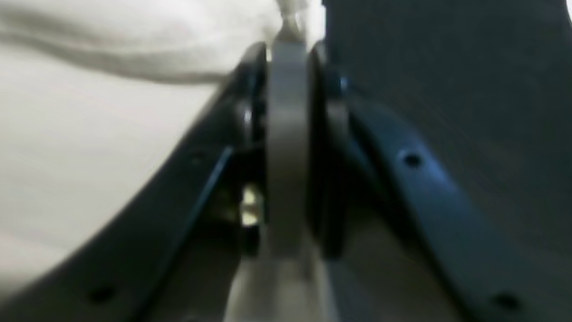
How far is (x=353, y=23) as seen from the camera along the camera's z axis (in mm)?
215

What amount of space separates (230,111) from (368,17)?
145 mm

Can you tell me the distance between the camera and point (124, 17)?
14.7 cm

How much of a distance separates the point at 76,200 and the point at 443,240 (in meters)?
0.11

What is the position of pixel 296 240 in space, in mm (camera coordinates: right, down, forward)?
(2, 15, 97)

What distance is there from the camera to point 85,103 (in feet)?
0.48

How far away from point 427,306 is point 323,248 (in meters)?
0.04

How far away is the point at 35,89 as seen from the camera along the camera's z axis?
0.473 feet

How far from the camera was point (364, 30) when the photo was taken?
0.22 m

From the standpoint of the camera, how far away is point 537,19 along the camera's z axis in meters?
0.27

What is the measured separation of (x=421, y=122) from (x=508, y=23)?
3.39 inches

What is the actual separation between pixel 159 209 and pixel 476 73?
0.694ft

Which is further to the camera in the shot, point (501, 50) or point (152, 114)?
point (501, 50)

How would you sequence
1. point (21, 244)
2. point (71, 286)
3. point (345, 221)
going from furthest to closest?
point (21, 244), point (345, 221), point (71, 286)

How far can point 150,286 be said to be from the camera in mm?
60

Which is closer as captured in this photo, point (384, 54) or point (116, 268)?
point (116, 268)

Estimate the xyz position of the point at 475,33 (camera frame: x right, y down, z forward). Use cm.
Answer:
(9.7, -6.5, 24.6)

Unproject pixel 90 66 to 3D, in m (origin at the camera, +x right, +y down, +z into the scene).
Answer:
(-0.058, -0.028, 0.148)

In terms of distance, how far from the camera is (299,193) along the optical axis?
0.307 ft

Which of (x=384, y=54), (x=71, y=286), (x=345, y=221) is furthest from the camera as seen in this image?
(x=384, y=54)

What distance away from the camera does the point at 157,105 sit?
0.500 feet

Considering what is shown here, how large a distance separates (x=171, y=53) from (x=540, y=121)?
202 millimetres

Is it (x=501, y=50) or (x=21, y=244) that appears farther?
(x=501, y=50)
